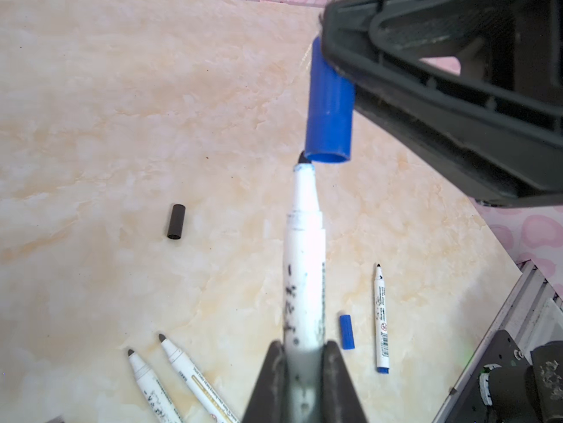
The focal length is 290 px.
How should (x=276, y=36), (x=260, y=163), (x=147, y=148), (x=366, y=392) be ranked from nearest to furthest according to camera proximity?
(x=366, y=392), (x=147, y=148), (x=260, y=163), (x=276, y=36)

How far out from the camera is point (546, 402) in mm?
287

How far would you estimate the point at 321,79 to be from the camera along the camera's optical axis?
8.3 centimetres

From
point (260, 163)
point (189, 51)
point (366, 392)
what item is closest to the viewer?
point (366, 392)

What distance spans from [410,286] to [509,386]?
149 millimetres

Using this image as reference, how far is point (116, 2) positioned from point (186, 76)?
5.96 inches

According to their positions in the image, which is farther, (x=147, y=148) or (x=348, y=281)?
(x=348, y=281)

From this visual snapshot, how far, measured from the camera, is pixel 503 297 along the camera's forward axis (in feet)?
1.604

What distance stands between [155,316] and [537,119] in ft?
1.006

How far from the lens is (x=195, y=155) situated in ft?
1.229

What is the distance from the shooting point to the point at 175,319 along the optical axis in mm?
292

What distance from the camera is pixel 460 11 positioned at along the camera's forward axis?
0.259 ft

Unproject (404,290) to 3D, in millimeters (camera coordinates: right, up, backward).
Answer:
(178, -105, -412)

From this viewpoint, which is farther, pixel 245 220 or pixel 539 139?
pixel 245 220

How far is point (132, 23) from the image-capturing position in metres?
0.426

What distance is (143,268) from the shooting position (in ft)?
0.986

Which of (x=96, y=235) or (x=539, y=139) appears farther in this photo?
(x=96, y=235)

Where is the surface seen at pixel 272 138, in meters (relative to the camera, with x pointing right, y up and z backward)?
(-0.014, 0.104, -0.436)

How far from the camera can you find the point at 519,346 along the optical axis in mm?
448

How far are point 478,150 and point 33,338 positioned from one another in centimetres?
32.5

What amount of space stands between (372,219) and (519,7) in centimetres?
38.0

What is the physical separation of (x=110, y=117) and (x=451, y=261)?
53.8cm

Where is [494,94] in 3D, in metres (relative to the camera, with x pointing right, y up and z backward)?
(0.054, 0.028, -0.068)
